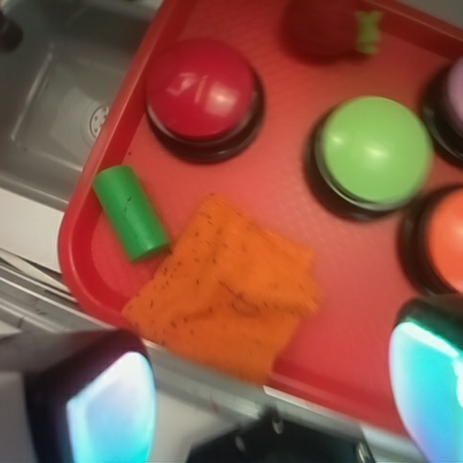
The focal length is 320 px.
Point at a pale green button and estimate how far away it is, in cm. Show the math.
Location: (375, 144)
Edges: (322, 133), (429, 169)
Apparent size = sqrt((429 - 322)^2 + (169 - 133)^2) = 113 px
Actual size ≈ 7.4 cm
Distance = focal length * actual size / apparent size = 320 * 7.4 / 113 = 21.0 cm
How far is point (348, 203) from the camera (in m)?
0.214
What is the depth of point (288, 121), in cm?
23.7
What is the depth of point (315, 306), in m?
0.209
